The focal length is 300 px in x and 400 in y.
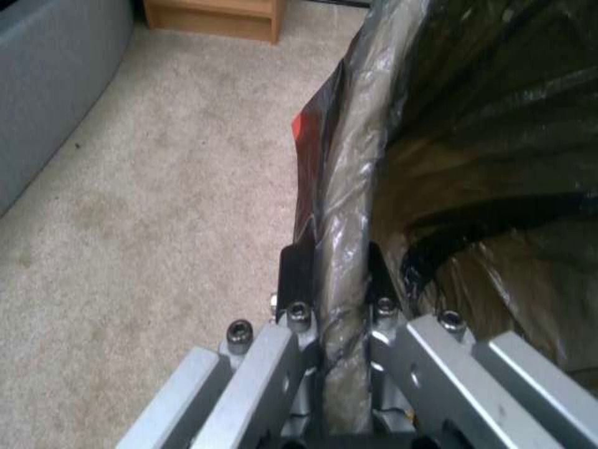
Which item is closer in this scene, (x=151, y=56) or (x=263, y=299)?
(x=263, y=299)

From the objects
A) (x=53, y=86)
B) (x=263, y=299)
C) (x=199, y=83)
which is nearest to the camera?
(x=263, y=299)

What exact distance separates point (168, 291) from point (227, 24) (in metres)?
0.714

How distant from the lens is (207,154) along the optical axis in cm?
63.7

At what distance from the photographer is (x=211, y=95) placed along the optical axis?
0.758 metres

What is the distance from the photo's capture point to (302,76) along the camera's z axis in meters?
0.850

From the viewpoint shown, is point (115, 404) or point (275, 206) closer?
point (115, 404)

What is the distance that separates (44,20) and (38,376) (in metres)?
0.465

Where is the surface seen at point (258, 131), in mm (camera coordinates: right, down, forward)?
(-93, -162, 696)

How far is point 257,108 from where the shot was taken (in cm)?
74.6

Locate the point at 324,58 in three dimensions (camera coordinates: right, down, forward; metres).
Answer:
(0.077, -0.379, 0.919)

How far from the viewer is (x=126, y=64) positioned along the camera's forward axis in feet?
2.596

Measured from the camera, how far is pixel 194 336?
0.429 meters

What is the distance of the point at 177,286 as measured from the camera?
0.468 metres

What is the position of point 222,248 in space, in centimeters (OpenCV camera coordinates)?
(-12.9, 2.6, 51.6)

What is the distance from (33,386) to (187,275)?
205 millimetres

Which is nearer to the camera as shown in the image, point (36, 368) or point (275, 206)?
point (36, 368)

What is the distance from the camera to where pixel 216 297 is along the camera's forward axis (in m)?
0.466

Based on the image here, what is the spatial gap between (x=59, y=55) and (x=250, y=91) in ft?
1.282

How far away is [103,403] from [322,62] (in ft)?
2.645

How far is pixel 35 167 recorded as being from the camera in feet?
1.826

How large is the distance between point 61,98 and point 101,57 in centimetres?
14.7

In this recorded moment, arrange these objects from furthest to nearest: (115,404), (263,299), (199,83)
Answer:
(199,83), (263,299), (115,404)
